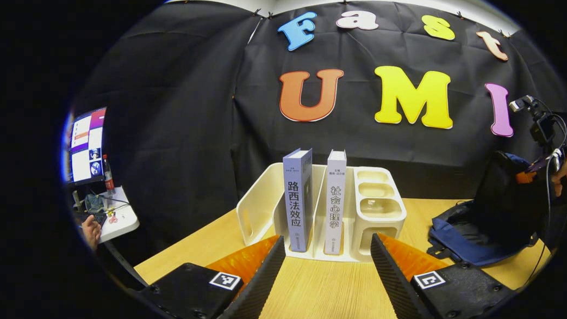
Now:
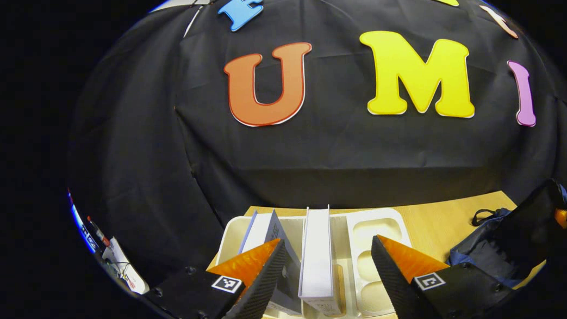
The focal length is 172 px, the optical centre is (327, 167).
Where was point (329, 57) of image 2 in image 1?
[353, 81]
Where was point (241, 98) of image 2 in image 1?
[289, 100]
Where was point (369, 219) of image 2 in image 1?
[366, 168]
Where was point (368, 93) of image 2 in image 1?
[376, 108]
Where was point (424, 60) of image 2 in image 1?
[415, 87]
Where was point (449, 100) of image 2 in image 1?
[432, 116]
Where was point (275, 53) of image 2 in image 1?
[319, 73]
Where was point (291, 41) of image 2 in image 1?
[331, 67]
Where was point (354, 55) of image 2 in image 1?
[370, 82]
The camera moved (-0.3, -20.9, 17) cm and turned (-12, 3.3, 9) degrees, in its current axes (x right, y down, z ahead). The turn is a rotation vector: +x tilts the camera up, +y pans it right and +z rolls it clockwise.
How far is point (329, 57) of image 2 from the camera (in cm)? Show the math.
Match in image 1: (353, 81)
Lens distortion: too large to triangulate
Depth by eye ≈ 39.8 cm
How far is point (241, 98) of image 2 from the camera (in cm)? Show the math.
Match in image 1: (289, 100)
Lens distortion: too large to triangulate
Depth by eye ≈ 46.6 cm
